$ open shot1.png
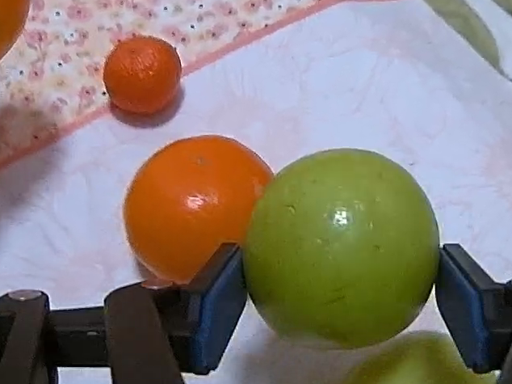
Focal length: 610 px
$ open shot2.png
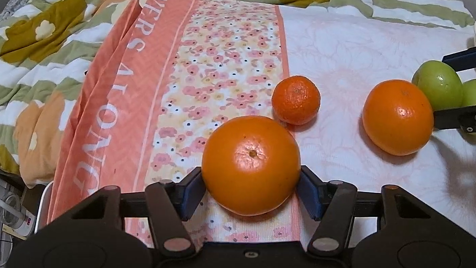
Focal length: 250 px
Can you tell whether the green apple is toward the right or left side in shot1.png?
right

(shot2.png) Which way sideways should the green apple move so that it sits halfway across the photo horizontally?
left

